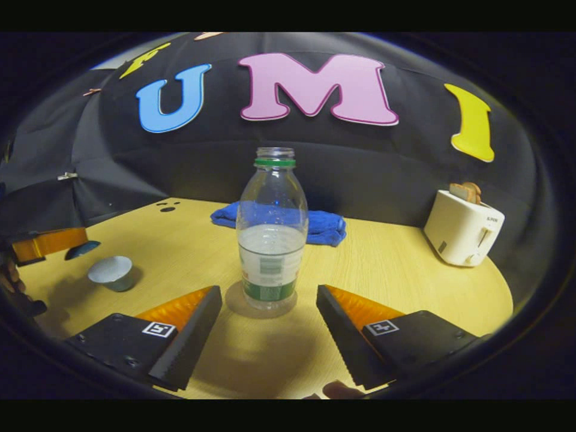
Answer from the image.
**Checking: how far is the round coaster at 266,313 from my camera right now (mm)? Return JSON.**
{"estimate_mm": 219}

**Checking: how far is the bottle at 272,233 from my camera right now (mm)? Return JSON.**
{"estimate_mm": 167}

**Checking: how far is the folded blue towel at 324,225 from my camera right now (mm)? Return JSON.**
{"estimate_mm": 447}

